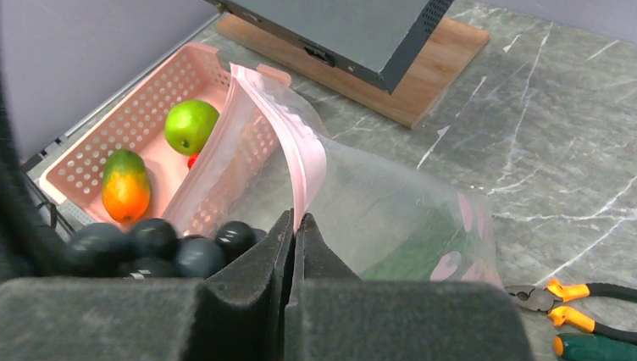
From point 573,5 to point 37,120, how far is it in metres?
0.89

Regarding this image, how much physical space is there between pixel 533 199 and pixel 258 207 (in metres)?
0.34

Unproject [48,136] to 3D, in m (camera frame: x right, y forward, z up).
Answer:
(-0.484, 0.642, 0.080)

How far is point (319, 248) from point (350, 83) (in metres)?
0.49

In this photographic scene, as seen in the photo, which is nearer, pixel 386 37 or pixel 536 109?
pixel 386 37

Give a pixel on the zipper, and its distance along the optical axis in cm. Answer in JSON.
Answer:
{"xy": [297, 157], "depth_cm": 14.7}

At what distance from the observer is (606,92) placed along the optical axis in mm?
498

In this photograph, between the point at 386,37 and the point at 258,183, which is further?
the point at 258,183

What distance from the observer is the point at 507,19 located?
0.60 metres

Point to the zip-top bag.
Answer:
(386,218)

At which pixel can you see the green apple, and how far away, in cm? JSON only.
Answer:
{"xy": [191, 124], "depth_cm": 48.2}

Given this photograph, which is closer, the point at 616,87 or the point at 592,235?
the point at 592,235

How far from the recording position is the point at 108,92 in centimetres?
68.8

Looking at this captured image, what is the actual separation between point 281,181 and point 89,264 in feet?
1.28

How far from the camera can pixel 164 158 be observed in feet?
1.80

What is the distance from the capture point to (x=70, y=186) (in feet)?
1.60

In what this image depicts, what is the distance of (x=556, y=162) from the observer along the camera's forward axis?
455mm

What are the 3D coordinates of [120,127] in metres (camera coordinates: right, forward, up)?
(-0.287, 0.524, 0.077)

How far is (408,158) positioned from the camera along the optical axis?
489 mm

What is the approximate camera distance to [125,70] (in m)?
0.69

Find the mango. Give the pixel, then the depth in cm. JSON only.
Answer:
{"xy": [125, 184], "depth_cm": 46.0}
